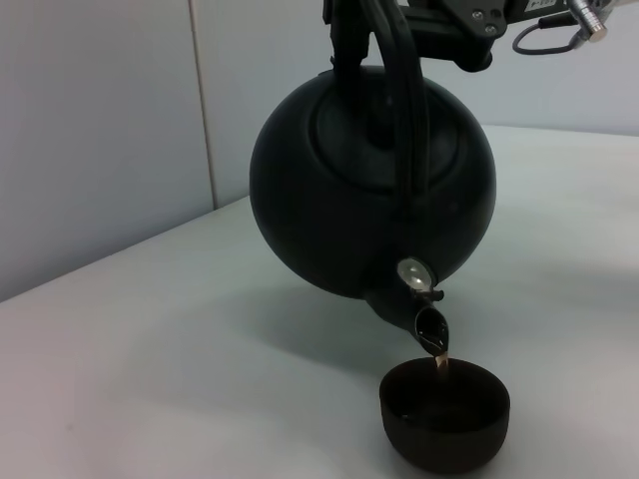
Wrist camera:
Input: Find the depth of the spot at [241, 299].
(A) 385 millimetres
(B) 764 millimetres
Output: (A) 385 millimetres
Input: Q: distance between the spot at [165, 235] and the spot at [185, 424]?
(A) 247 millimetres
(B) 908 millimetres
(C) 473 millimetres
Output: (A) 247 millimetres
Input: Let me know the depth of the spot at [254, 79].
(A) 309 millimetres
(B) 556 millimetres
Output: (B) 556 millimetres
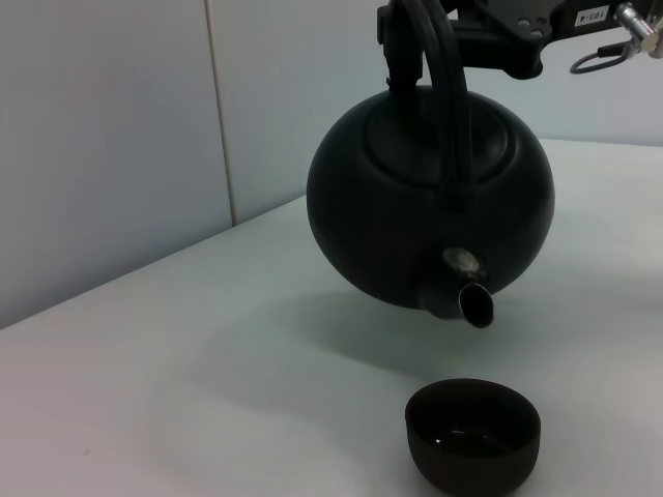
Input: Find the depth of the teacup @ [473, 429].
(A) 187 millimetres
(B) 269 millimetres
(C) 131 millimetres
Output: (B) 269 millimetres
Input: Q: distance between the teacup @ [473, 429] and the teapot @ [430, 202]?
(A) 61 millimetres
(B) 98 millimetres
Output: (B) 98 millimetres
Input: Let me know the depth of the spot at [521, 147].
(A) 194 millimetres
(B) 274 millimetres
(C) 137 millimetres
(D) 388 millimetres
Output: (B) 274 millimetres
